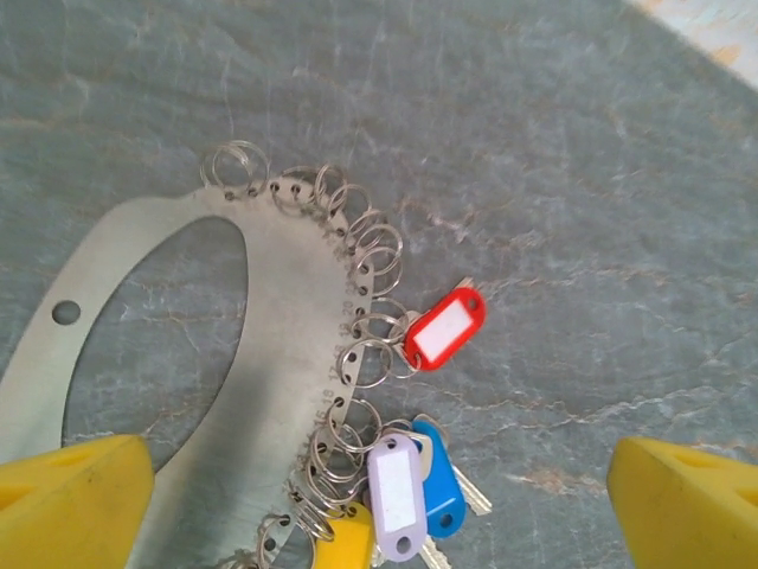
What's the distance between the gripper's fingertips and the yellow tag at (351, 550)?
4.3 in

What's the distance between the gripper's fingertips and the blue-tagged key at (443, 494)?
4.6 in

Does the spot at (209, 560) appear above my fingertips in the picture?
no

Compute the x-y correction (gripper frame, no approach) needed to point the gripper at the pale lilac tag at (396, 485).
right 0.3 in / down 3.1 in

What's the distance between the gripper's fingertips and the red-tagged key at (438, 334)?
4.7 in

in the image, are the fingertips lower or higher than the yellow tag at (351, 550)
higher

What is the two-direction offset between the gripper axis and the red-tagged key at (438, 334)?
right 1.0 in / down 1.5 in

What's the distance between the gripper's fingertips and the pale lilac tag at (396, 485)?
3.9 in

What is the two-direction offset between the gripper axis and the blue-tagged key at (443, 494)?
right 1.1 in / down 3.6 in

